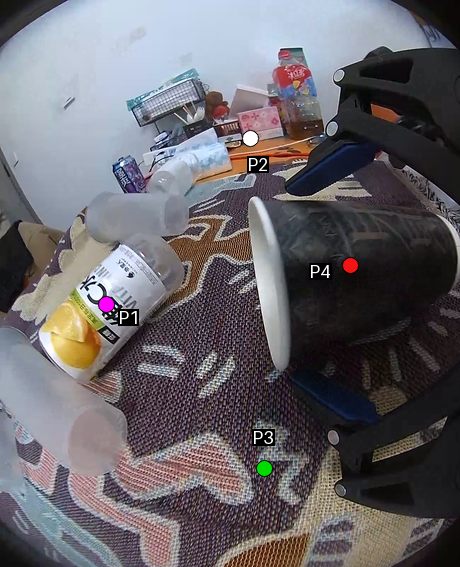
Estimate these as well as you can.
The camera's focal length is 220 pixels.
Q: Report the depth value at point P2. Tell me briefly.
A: Depth: 0.595 metres.
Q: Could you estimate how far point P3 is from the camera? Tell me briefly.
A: Close to 0.082 metres.
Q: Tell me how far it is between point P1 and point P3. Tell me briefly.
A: Roughly 0.144 metres.
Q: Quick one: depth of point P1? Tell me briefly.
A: Roughly 0.136 metres.
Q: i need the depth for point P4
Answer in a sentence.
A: Its depth is about 0.077 metres.
